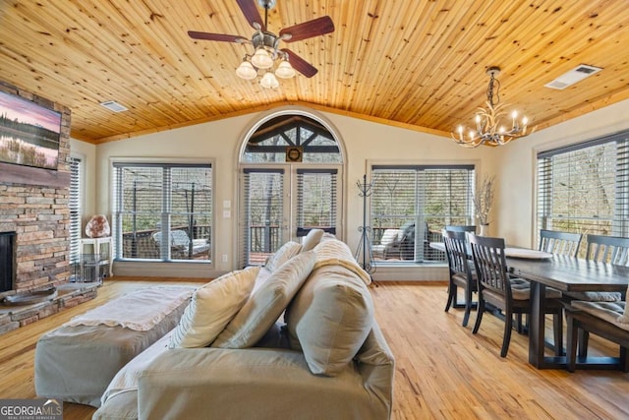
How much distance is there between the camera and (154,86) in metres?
3.90

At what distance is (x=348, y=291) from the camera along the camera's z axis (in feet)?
3.93

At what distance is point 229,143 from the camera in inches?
209

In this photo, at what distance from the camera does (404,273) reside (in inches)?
206

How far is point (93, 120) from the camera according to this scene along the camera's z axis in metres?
4.56

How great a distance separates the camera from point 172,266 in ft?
17.5

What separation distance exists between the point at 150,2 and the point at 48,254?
3323 mm

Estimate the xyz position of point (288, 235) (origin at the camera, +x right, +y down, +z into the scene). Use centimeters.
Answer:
(-46, 45, 540)

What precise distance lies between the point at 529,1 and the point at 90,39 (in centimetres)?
370

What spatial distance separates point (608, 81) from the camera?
3.06 m

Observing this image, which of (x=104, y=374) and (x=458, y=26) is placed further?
(x=458, y=26)

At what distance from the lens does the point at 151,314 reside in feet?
6.94

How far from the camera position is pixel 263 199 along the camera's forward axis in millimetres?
5422

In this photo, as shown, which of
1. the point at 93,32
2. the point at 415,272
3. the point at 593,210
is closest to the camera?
the point at 93,32

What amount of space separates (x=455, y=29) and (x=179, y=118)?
4.29m

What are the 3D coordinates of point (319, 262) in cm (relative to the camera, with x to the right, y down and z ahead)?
(3, 32, 188)

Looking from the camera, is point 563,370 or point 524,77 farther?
point 524,77

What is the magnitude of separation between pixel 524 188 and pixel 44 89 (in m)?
6.50

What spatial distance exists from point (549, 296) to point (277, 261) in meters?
2.44

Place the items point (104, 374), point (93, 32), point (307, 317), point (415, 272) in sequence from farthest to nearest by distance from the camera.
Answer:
point (415, 272), point (93, 32), point (104, 374), point (307, 317)

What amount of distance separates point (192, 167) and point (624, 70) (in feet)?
18.7

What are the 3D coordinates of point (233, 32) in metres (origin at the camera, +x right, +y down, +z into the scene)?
(-0.80, -1.75, 3.00)

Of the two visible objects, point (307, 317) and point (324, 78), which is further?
point (324, 78)
